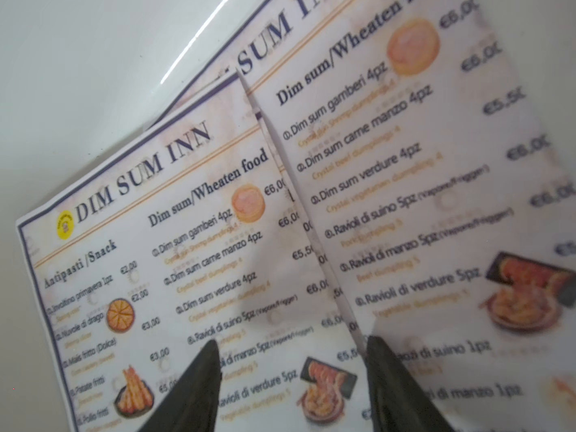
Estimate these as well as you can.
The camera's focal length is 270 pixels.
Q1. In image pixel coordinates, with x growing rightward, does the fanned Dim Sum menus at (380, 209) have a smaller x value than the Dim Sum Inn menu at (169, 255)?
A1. no

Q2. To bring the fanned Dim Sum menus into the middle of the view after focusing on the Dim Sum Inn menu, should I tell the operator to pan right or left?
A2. right

